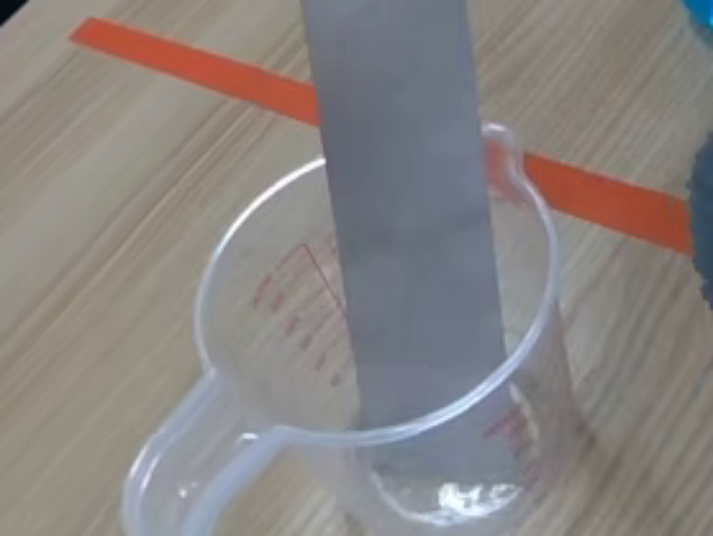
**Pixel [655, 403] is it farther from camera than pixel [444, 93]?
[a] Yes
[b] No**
a

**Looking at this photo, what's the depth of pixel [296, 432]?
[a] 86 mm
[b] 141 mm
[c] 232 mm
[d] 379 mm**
c

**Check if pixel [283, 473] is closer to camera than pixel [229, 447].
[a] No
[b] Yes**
a

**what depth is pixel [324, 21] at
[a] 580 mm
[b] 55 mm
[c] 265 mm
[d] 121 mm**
c

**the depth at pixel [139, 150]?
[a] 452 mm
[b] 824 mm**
a

